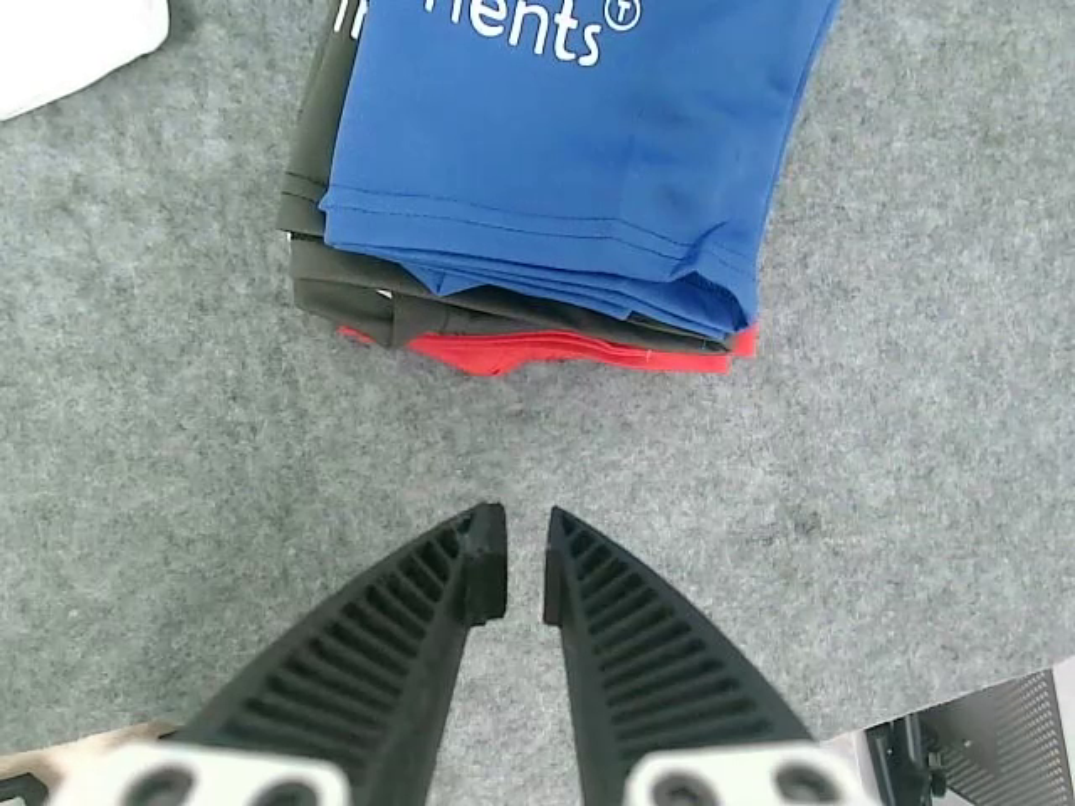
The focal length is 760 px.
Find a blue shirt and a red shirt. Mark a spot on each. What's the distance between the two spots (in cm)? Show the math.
Blue shirt: pixel (571, 136), depth ≈ 24.0 cm
Red shirt: pixel (555, 351), depth ≈ 27.3 cm
Offset in the image plane ≈ 6.6 cm
Depth offset = 27.3 − 24.0 = 3.3 cm
Total distance = √(offset in the image plane² + depth offset²) = √(6.6² + 3.3²) = 7.4 cm
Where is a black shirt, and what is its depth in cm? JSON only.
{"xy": [338, 277], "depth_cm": 24.1}
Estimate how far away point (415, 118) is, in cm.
23.1
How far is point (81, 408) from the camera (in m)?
0.25
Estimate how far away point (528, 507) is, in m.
0.30
